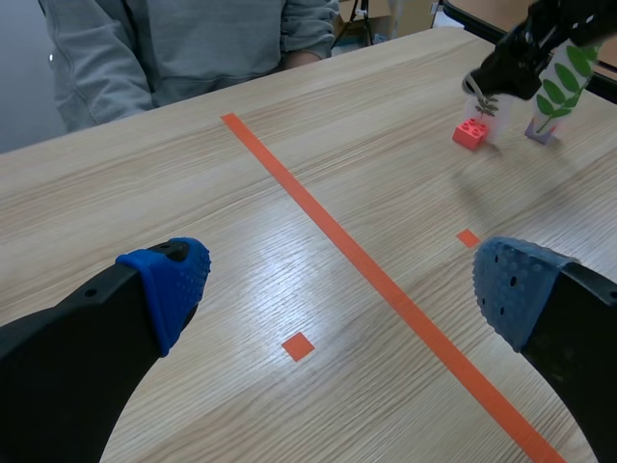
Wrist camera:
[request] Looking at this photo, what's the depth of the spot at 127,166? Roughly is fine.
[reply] 0.45 meters
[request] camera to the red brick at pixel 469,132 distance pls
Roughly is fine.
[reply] 0.49 meters
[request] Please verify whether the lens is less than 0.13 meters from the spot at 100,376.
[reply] Yes
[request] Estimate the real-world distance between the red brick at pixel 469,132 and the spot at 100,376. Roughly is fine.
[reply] 0.51 meters
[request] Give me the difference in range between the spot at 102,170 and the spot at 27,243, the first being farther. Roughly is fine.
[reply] 0.07 meters
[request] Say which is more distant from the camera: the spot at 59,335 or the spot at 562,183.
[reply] The spot at 562,183
